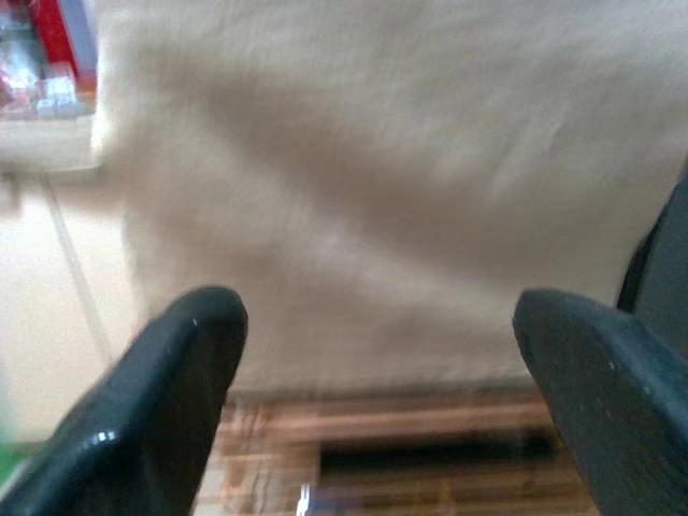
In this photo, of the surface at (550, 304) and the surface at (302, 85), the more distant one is the surface at (302, 85).
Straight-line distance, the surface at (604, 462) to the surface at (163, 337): 75 mm.
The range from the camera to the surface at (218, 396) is 85 mm.
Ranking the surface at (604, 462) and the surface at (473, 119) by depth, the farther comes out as the surface at (473, 119).
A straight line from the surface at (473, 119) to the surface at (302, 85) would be 91 mm long.
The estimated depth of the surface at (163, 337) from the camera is 71 mm.
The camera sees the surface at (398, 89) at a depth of 220 mm.
